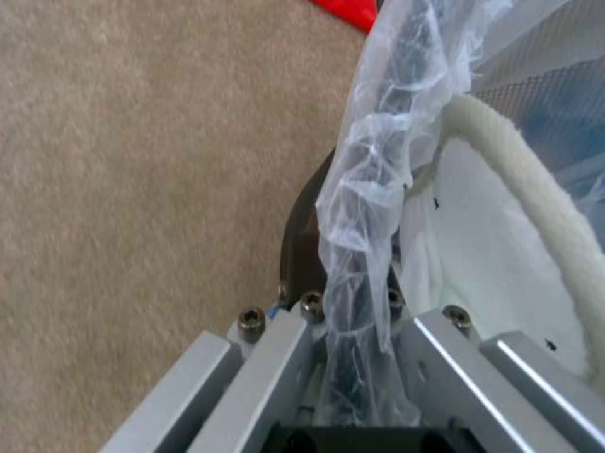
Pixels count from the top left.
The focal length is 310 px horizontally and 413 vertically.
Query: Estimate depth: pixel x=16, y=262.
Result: 31.5 cm.
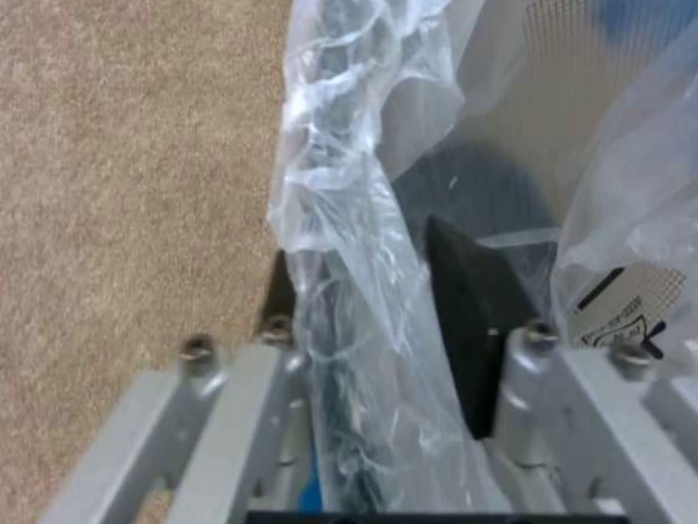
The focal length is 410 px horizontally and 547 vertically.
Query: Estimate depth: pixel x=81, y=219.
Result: 33.9 cm.
